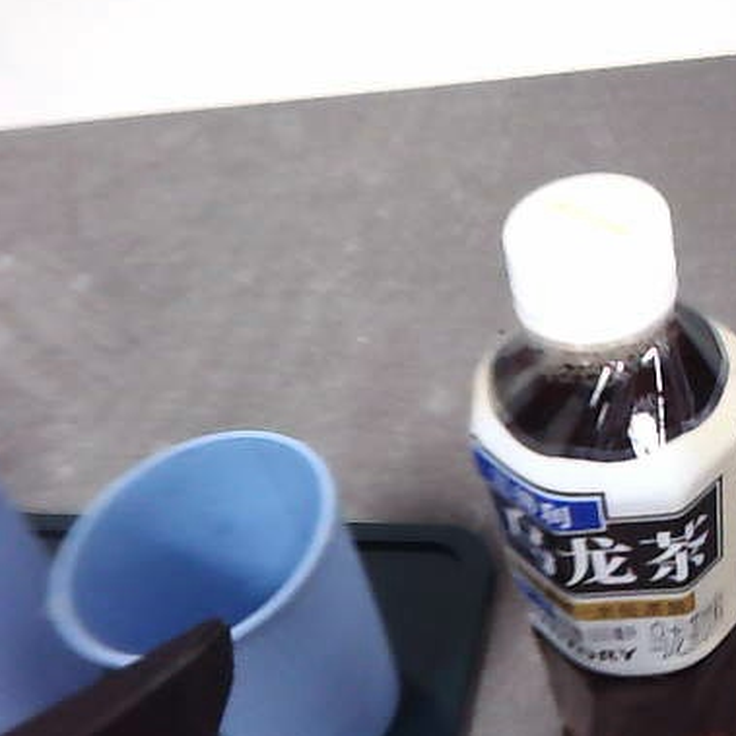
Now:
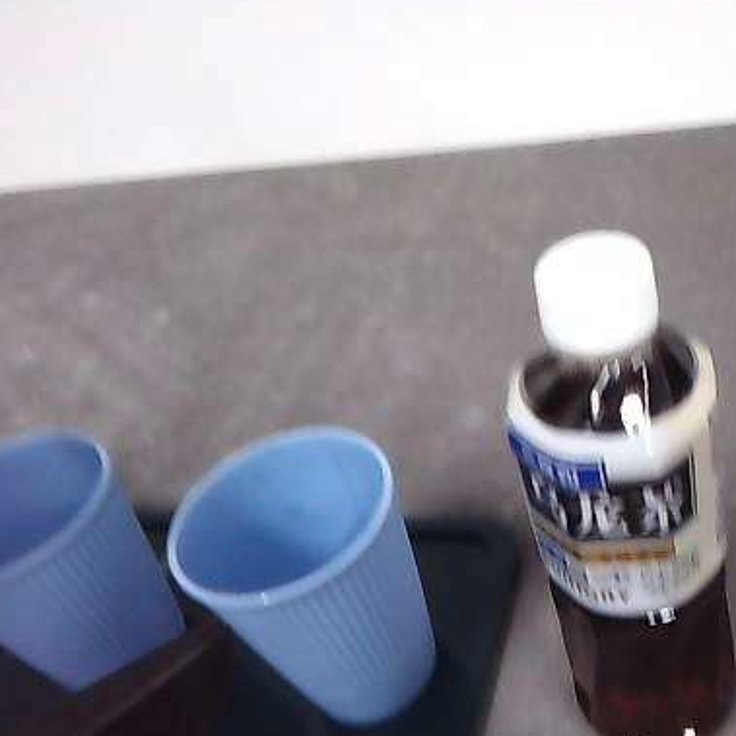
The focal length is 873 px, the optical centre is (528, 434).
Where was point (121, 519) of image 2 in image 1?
[11, 539]
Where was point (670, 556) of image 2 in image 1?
[689, 608]
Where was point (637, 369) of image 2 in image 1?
[650, 374]
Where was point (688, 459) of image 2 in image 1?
[715, 487]
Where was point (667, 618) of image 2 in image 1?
[679, 677]
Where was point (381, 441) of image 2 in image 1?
[332, 429]
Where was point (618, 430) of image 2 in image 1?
[624, 453]
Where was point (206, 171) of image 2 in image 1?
[136, 116]
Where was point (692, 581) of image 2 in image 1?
[714, 635]
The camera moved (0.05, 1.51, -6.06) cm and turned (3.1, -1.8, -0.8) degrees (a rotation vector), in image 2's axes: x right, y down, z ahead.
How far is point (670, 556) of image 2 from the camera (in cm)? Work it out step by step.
Same point in image 1: (689, 608)
Lens distortion: small
Corrected for the turn = (689, 608) rotated by (-3.1, 1.8, 0.8) degrees = (717, 661)
Shift in y = 661 − 556 = 105 px
Pixels from centre = 661 − 434 = 227 px
Depth = (focal length × move down − pixels from centre × move ahead) ÷ shift = (873 × 1.51 − 227 × (-6.06)) ÷ 105 = (1318.23 − (-1375.62)) ÷ 105 = 2693.85 ÷ 105 = 25.7 cm
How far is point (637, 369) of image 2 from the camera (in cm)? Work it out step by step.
Same point in image 1: (650, 374)
Lens distortion: small
Corrected for the turn = (650, 374) rotated by (-3.1, 1.8, 0.8) degrees = (678, 423)
Shift in y = 423 − 369 = 54 px
Pixels from centre = 423 − 434 = -11 px
Depth = (focal length × move down − pixels from centre × move ahead) ÷ shift = (873 × 1.51 − (-11) × (-6.06)) ÷ 54 = (1318.23 − 66.66) ÷ 54 = 1251.57 ÷ 54 = 23.2 cm
